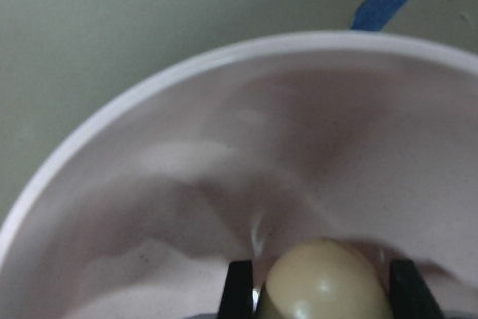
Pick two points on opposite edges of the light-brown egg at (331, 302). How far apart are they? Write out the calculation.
Real size ≈ 3.6 cm
Edges: (260, 302), (388, 302)
Apparent size = 388 − 260 = 128 px
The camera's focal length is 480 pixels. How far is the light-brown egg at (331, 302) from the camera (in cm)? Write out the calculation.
Depth = focal length × real size ÷ apparent size = 480 × 3.6 ÷ 128 = 13.5 cm
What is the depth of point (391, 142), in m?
0.147
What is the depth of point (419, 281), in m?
0.140
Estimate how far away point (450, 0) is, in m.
0.154
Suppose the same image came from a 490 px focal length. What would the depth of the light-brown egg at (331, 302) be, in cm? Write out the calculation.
Depth = focal length × real size ÷ apparent size = 490 × 3.6 ÷ 128 = 13.8 cm
